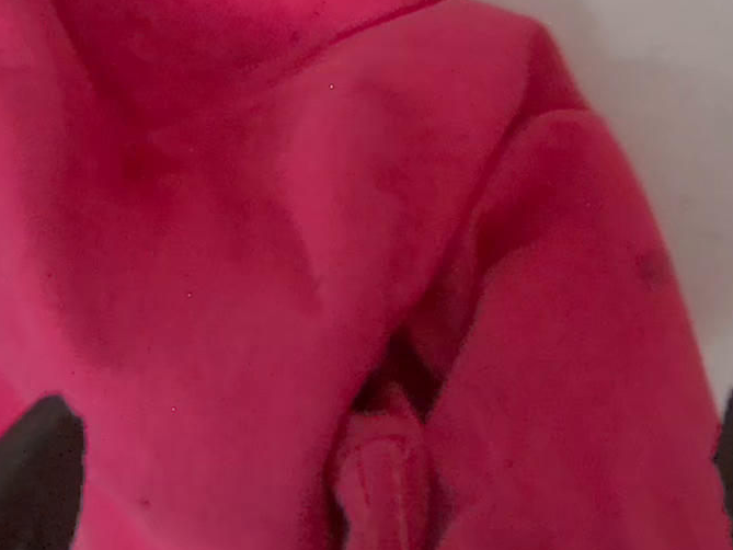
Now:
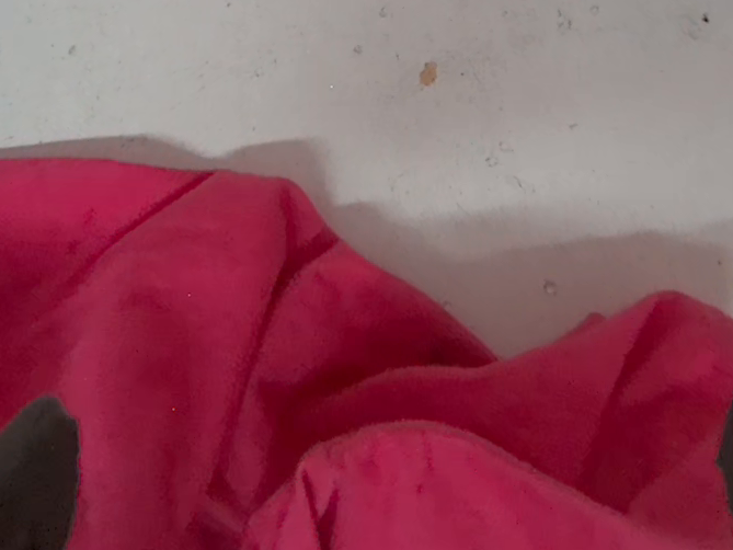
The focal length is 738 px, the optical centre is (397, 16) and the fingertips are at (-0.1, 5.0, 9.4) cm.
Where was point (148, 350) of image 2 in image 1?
[377, 149]
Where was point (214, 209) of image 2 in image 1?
[449, 34]
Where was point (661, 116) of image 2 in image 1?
out of view
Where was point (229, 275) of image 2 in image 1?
[461, 103]
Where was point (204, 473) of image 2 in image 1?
[422, 285]
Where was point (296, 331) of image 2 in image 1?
[526, 175]
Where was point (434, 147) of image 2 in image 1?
[710, 25]
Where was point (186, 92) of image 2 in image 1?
out of view
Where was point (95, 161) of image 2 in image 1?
out of view
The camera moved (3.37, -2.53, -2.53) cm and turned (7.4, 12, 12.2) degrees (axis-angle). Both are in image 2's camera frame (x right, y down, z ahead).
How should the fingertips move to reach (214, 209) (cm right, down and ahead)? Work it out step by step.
In image 1: (449, 34)
Lens distortion: small
Without the rotation = (449, 34) rotated by (-7.4, -12, -12.2) degrees = (307, 135)
Disparity in x = 307 - 214 = 93 px
Pixels from centre = 307 - 397 = -90 px
Depth = (focal length * move right - pixels from centre * move ahead) / disparity = (738 * 3.37 - (-90) * (-2.53)) / 93 = (2487.06 - 227.7) / 93 = 2259.36 / 93 = 24.3 cm
Right of the camera ~ -6.0 cm
Down from the camera ~ 5.9 cm
From the fingertips = (right, down, depth) - fingertips = (-6.0, 5.9, 24.3) - (-0.1, 5.0, 9.4) = (-5.9, 0.9, 14.9) cm
Between the fingers? no
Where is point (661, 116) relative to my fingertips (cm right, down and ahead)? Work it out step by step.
In image 1: out of view, so can't triangulate
Depth by eye ~ 24.9 cm
Right of the camera ~ 8.9 cm
Down from the camera ~ 3.2 cm
From the fingertips = (right, down, depth) - fingertips = (8.9, 3.2, 24.9) - (-0.1, 5.0, 9.4) = (9.0, -1.8, 15.5) cm
Between the fingers? no
